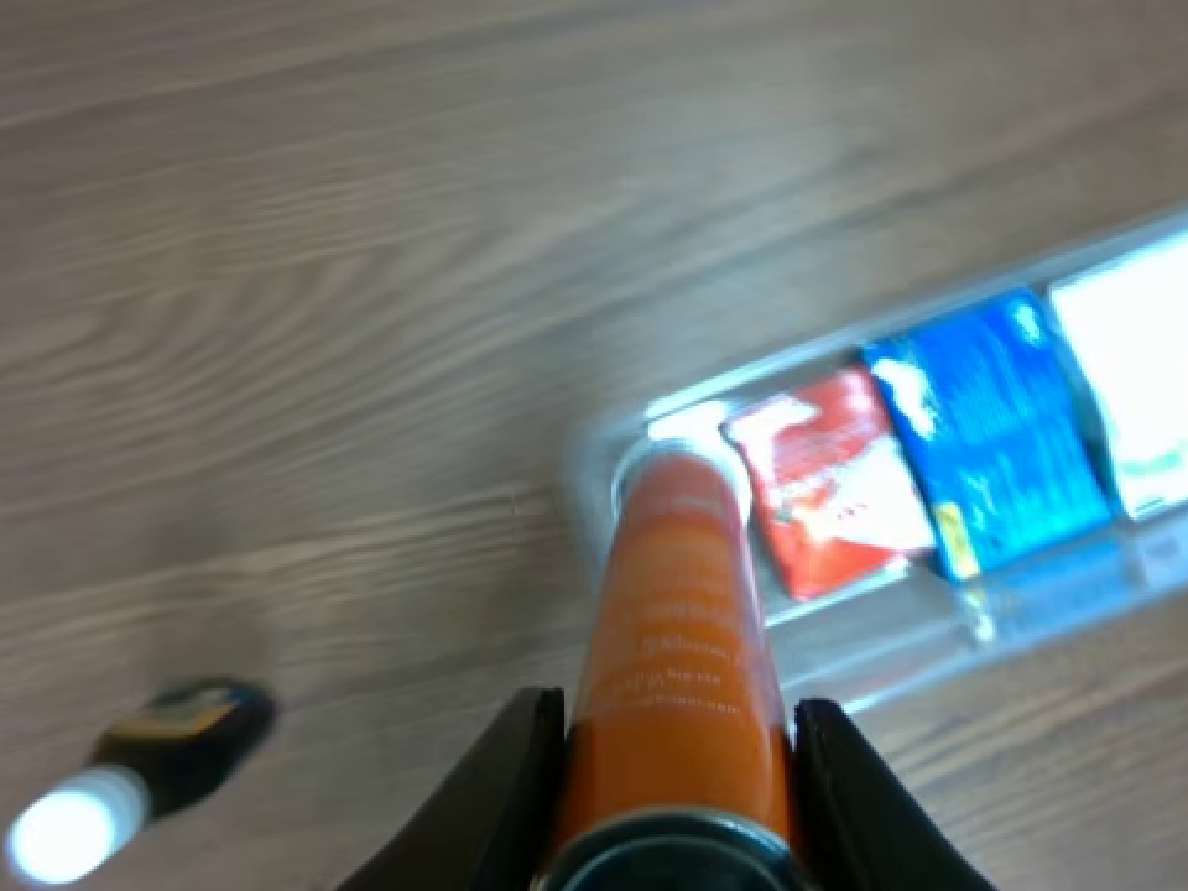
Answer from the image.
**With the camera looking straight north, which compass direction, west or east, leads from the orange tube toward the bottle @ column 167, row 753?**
west

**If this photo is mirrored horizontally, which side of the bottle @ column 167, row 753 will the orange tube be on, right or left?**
left

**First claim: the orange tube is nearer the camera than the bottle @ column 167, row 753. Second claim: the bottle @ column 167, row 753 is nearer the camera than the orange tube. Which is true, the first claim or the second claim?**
the first claim

